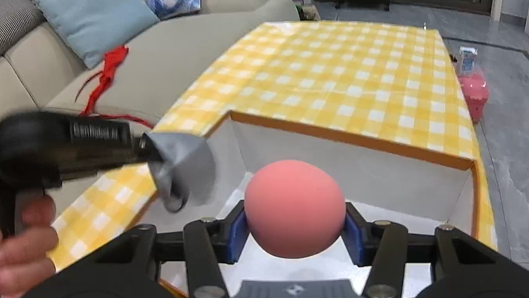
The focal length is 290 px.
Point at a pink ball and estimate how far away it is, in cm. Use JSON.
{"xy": [294, 208], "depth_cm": 11.0}
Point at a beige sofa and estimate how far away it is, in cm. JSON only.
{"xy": [183, 43], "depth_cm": 87.3}
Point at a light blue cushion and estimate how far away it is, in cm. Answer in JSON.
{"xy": [94, 12], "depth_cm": 85.1}
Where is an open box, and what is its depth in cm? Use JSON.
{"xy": [379, 172], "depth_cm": 31.0}
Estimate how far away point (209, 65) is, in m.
0.74
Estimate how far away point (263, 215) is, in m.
0.11
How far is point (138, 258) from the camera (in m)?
0.07
